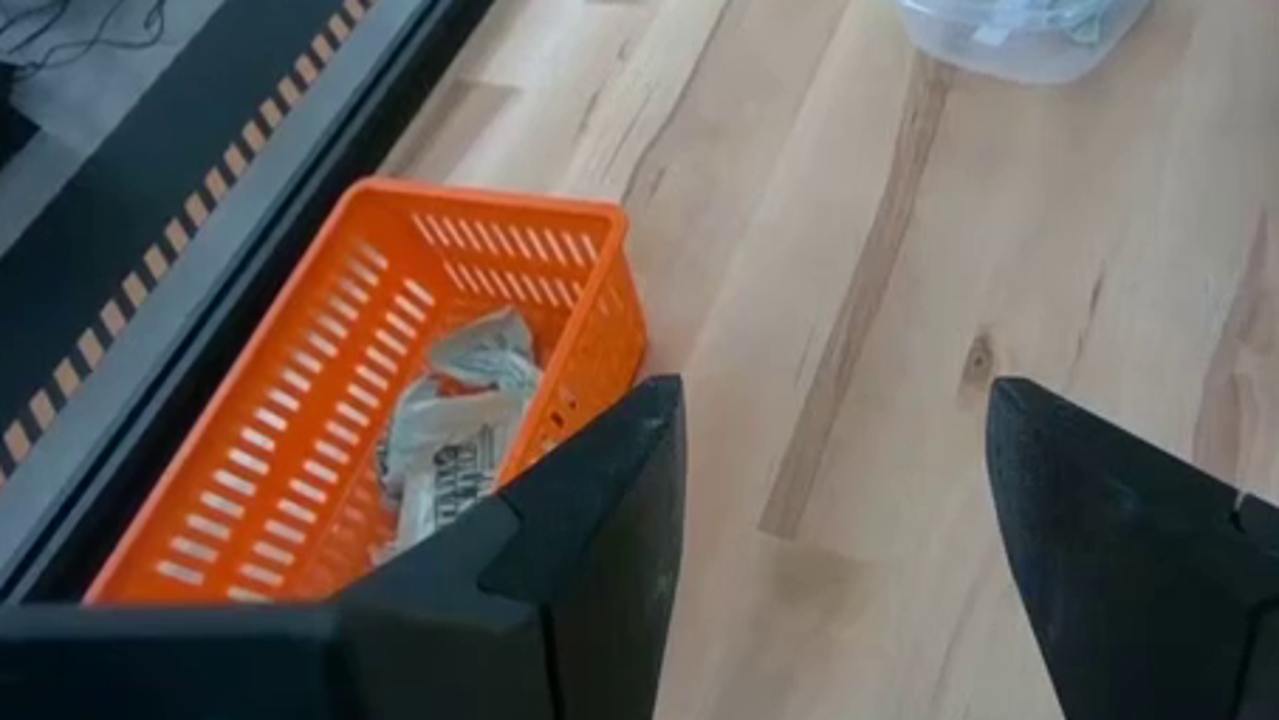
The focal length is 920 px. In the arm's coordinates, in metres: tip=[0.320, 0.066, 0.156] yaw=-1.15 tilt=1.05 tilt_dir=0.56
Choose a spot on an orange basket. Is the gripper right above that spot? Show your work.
Orange basket: pixel (357, 405)
Where the gripper would land: (950, 716)
Error right in the picture ≈ -0.184 m
Error up in the picture ≈ 0.103 m
Picture right, in the arm's axes = (cos(yaw), sin(yaw)) = (cos(-1.15), sin(-1.15)) = (0.408, -0.913)
Picture up, in the arm's axes = (-sin(yaw), cos(yaw)) = (0.913, 0.408)
Move = error right × picture right + error up × picture up = -0.184 × (0.408, -0.913) + 0.103 × (0.913, 0.408) = (0.019, 0.210) m
Goal = tip + move = (0.320, 0.066) + (0.019, 0.210) = (0.339, 0.276) m
Length of the move = √(0.019² + 0.210²) = 0.211 m
Lined up (within 0.02 m)? 0.211 ≥ 0.02, so no
